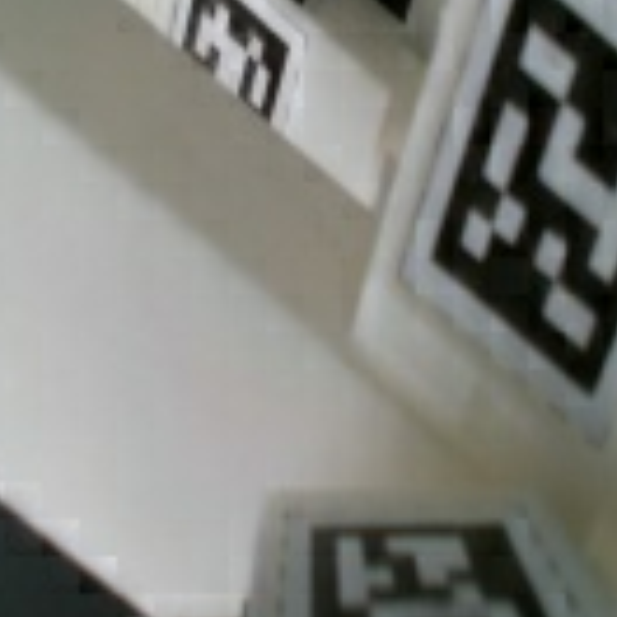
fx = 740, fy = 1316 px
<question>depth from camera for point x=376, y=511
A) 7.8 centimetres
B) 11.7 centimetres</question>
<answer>A)</answer>
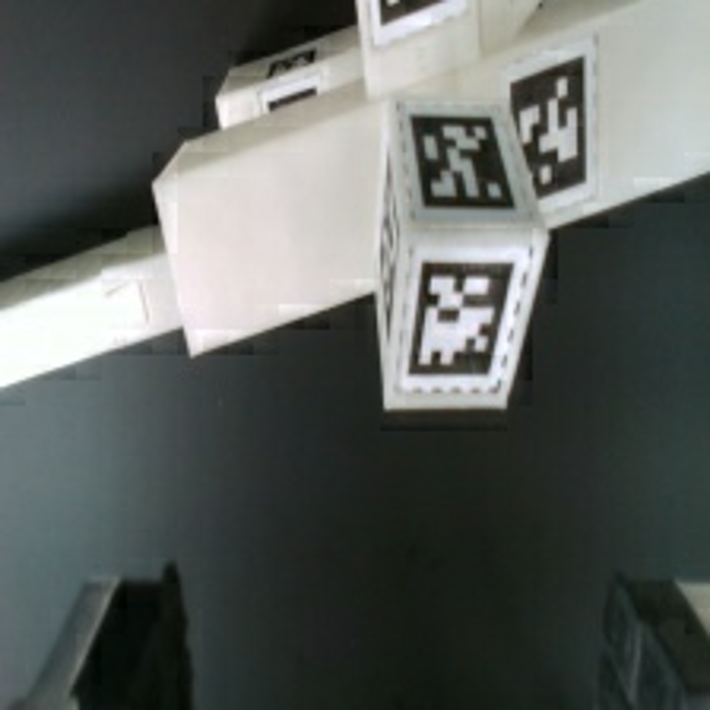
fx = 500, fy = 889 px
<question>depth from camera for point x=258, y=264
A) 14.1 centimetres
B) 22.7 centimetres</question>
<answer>A)</answer>
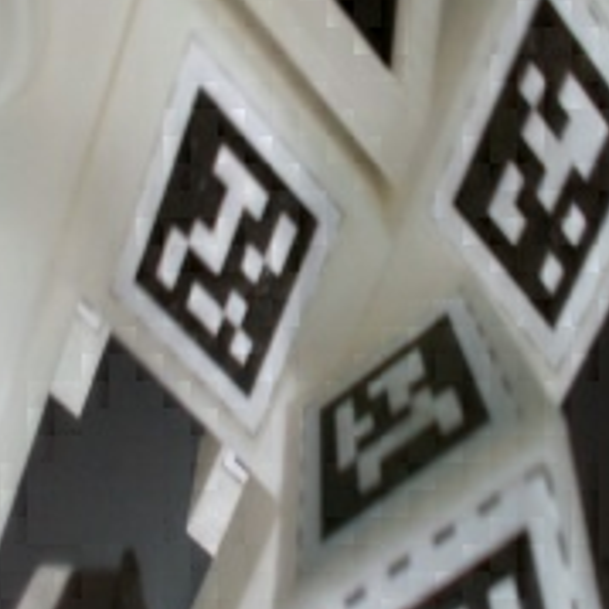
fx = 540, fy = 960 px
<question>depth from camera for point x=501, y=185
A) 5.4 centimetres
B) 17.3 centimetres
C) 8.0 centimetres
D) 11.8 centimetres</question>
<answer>C)</answer>
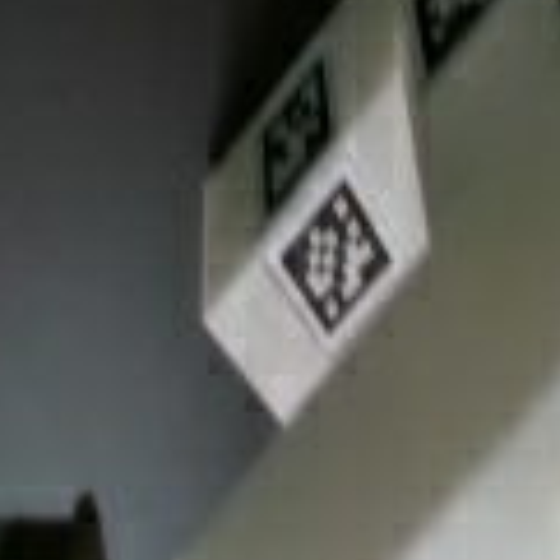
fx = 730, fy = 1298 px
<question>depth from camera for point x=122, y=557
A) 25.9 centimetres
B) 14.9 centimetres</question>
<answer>A)</answer>
